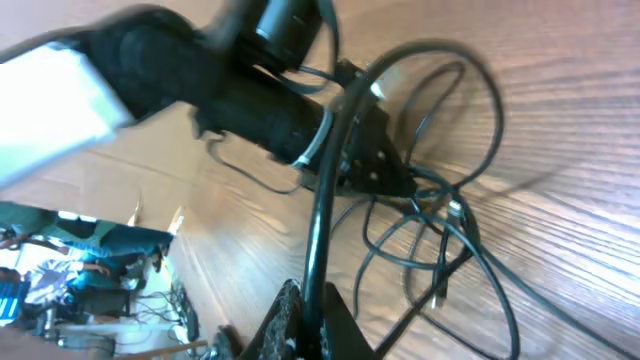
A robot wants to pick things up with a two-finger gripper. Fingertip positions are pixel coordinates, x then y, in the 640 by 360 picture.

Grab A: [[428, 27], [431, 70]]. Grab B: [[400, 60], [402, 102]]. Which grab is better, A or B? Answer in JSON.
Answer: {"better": "A", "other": "misses"}

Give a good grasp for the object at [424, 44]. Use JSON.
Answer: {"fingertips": [[429, 34], [429, 63]]}

